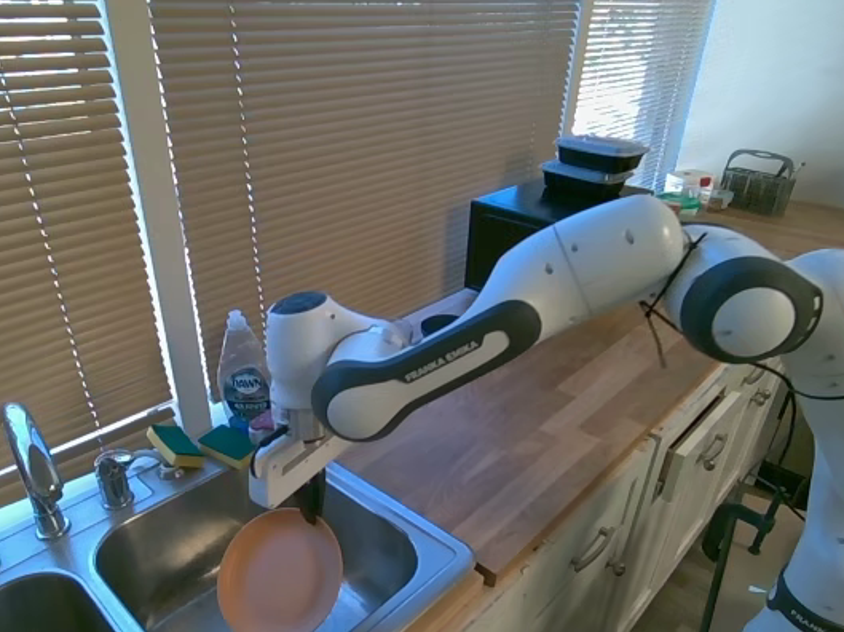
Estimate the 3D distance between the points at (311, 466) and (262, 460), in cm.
9.4
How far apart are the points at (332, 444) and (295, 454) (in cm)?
8.2
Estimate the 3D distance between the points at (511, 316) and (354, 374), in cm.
17.2
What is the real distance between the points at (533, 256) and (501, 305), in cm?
6.7
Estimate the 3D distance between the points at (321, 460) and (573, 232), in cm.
44.2
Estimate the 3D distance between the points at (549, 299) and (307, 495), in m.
0.434
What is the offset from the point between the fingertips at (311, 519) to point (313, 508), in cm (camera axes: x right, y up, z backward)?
0.4, 2.2, 2.7
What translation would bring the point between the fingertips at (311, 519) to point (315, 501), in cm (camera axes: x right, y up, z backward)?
0.6, 3.2, 2.8
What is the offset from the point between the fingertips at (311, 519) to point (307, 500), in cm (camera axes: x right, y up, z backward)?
-0.4, 3.6, 4.2
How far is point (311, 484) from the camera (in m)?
0.899
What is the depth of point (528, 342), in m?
0.661
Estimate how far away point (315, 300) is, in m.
0.767
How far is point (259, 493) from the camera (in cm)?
81.9
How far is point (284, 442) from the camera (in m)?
0.823
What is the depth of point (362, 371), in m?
0.683
